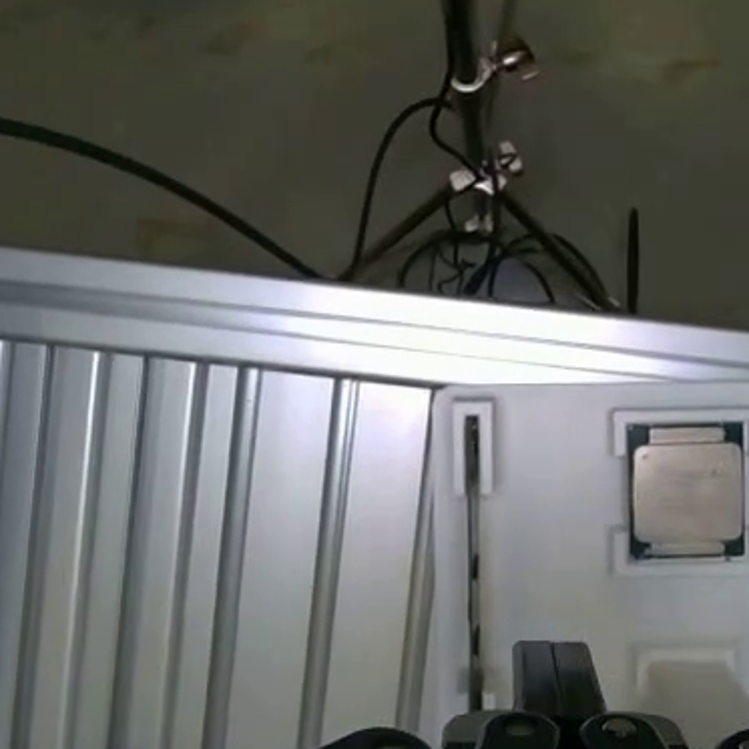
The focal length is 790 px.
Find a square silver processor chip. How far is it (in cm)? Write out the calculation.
Pixel: (689, 503)
Endpoints: (688, 444), (688, 555)
Size in pixels = 555 - 444 = 111 px
True size ≈ 4.3 cm
Distance = focal length * true size / size in pixels = 790 * 4.3 / 111 = 30.6 cm
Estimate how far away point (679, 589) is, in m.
0.313
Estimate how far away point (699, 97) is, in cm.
117.5
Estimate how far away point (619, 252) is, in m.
1.161
